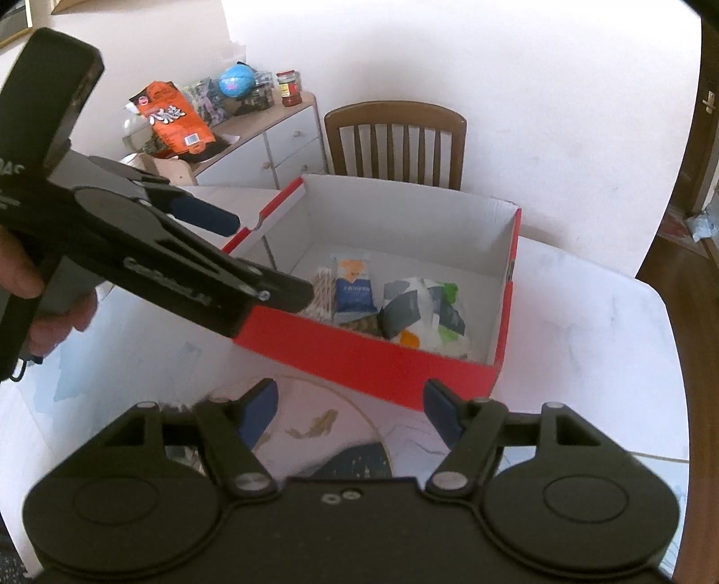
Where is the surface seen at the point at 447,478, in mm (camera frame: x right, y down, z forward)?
(18, 33, 57)

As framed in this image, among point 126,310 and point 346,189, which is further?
point 126,310

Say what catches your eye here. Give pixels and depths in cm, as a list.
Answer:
- tabletop (584, 342): 32.3 cm

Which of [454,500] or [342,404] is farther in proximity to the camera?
[342,404]

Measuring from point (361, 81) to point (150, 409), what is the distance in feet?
3.849

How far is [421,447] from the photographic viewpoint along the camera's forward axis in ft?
0.918

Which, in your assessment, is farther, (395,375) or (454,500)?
(395,375)

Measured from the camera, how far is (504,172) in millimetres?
972

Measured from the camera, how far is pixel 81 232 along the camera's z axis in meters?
0.085

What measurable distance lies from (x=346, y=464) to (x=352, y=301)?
0.177 metres

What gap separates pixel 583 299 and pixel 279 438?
0.401 m

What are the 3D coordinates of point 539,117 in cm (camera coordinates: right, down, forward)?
(56.4, -57.0, 77.5)

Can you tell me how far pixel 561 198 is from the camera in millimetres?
924

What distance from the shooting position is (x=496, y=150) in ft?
3.046

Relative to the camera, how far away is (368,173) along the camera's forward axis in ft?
3.701

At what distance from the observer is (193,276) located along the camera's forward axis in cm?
10.8

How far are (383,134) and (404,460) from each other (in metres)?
1.036

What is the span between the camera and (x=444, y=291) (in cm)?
33.8
